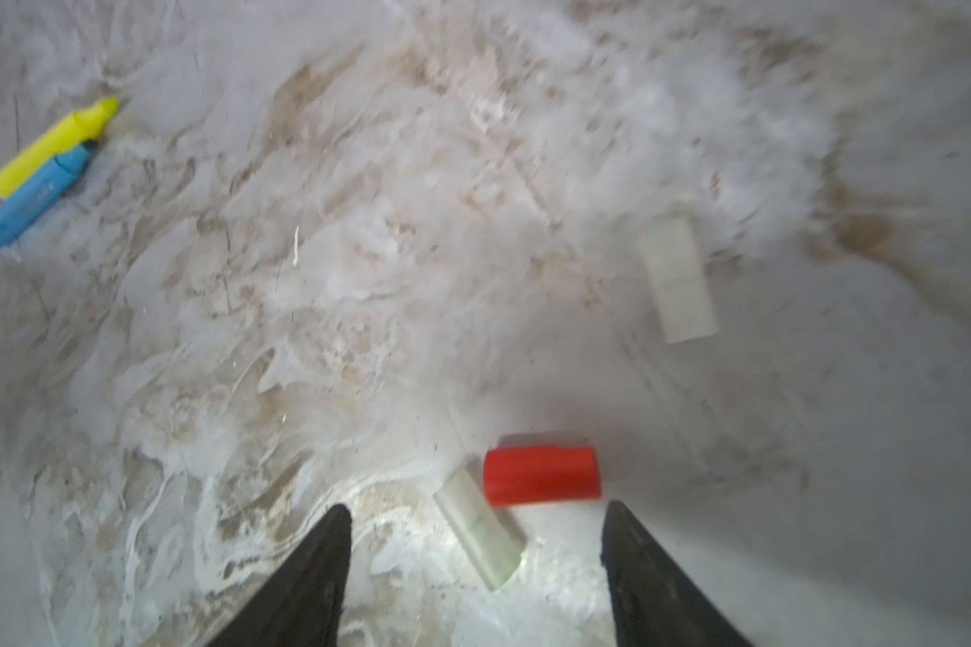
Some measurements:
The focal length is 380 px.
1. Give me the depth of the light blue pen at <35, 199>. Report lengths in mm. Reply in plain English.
The range from the camera to the light blue pen at <35, 199> is 242 mm.
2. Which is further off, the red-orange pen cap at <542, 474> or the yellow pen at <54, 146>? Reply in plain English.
Comparing the yellow pen at <54, 146> and the red-orange pen cap at <542, 474>, the more distant object is the yellow pen.
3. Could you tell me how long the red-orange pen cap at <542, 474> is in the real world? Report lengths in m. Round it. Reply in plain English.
The span of the red-orange pen cap at <542, 474> along its longest direction is 0.04 m.
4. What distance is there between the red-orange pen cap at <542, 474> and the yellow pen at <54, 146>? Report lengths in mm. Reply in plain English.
Going straight from the red-orange pen cap at <542, 474> to the yellow pen at <54, 146> covers 338 mm.
